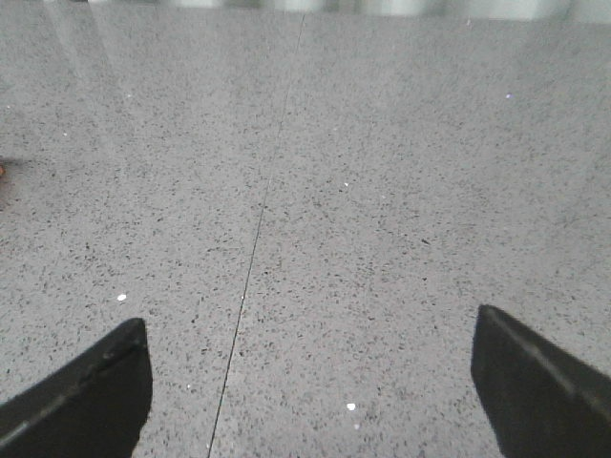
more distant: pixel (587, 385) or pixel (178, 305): Pixel (178, 305).
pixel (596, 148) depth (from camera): 41.3 centimetres.
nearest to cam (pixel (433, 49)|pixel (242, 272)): Pixel (242, 272).
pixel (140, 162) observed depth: 40.0 centimetres.
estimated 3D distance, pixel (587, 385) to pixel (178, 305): 26.3 centimetres.
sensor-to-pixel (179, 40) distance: 54.1 centimetres.
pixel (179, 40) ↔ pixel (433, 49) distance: 28.8 centimetres.
